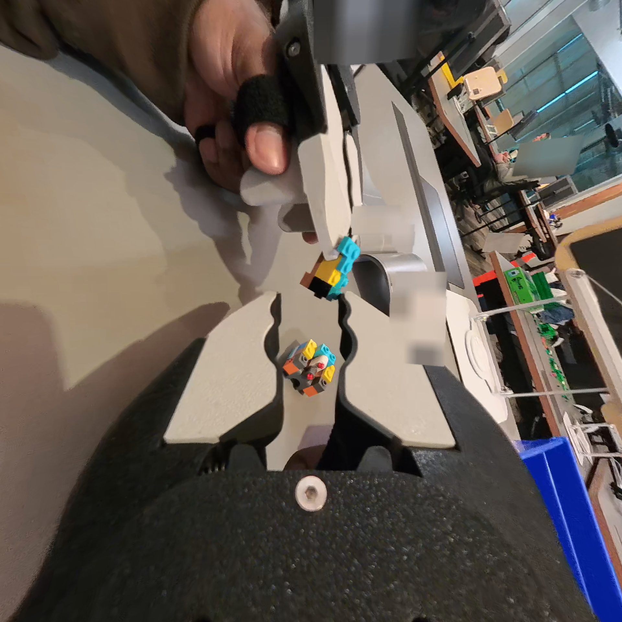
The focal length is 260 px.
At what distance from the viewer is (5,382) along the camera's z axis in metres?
0.11

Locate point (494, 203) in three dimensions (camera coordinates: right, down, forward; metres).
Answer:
(3.166, -1.844, 4.495)

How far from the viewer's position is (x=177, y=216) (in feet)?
0.60

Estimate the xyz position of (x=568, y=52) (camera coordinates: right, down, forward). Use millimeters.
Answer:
(4563, -4580, 4632)

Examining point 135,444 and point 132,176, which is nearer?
point 135,444

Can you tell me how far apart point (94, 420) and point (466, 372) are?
45.4 centimetres

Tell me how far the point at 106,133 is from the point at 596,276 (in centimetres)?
60.4

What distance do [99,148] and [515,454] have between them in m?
0.24

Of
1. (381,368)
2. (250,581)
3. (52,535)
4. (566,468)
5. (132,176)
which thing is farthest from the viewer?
(566,468)

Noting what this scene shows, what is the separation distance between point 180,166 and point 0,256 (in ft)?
0.40

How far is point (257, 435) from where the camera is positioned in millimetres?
71

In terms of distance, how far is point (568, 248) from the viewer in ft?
1.37

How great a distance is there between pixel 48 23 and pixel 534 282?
2.15m

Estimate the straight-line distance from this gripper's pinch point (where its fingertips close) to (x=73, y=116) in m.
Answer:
0.18

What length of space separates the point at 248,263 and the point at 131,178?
91mm

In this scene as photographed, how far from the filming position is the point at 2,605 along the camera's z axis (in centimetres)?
9.4

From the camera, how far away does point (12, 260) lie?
0.12 metres

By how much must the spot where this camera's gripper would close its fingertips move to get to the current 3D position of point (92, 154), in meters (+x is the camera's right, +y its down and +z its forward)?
(-0.132, -0.087, 0.014)

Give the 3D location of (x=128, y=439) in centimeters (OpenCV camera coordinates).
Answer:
(-4.3, 3.0, 6.2)

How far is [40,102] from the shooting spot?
0.15 metres

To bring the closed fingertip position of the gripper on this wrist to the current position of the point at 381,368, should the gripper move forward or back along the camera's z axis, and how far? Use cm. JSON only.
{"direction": "back", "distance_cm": 6.1}

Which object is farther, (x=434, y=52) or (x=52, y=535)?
(x=434, y=52)

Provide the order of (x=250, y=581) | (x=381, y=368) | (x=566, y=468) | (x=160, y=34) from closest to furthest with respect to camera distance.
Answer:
(x=250, y=581), (x=381, y=368), (x=160, y=34), (x=566, y=468)

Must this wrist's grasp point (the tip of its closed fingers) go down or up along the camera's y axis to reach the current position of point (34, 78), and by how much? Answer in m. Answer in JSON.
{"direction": "up", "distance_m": 0.126}

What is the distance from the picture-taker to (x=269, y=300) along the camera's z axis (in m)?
0.12

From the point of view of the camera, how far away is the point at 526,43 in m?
4.87

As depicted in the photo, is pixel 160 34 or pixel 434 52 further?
pixel 434 52
